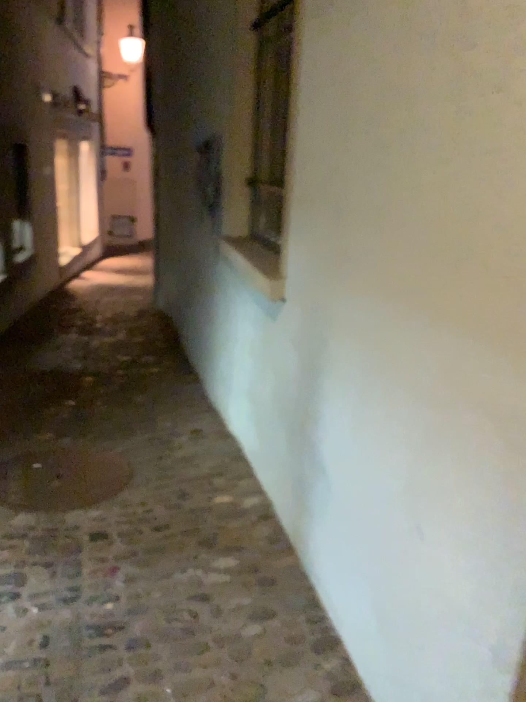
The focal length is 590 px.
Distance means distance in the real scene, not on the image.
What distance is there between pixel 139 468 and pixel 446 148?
7.45ft

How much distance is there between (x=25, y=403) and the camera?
3.75 m

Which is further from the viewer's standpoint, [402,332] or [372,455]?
[372,455]

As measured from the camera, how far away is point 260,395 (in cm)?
306

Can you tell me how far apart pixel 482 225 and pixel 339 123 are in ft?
3.20

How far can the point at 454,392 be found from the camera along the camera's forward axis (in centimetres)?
122

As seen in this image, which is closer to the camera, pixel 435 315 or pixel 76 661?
pixel 435 315

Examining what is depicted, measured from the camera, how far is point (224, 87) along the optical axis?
410cm

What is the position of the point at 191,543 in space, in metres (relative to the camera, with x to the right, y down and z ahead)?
(-0.28, 0.80, 2.35)

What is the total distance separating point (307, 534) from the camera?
2.27m

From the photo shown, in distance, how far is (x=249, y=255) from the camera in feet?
10.1

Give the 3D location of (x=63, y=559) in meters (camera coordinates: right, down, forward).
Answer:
(-0.75, 0.82, 2.23)

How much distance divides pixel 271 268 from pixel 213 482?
3.55 ft

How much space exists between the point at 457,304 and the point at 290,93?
6.40 feet

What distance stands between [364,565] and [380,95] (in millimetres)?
1323

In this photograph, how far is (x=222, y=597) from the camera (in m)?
2.04

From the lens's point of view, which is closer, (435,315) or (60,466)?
(435,315)

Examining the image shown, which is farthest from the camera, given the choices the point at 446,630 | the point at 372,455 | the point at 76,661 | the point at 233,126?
the point at 233,126

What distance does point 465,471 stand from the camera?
1175 millimetres

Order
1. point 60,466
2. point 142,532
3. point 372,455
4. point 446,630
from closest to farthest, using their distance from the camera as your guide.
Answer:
point 446,630, point 372,455, point 142,532, point 60,466

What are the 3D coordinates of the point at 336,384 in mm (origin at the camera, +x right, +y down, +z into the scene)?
(250, 135, 1957)

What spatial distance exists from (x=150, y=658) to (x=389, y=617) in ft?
2.46

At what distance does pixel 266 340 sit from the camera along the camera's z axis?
3.00m
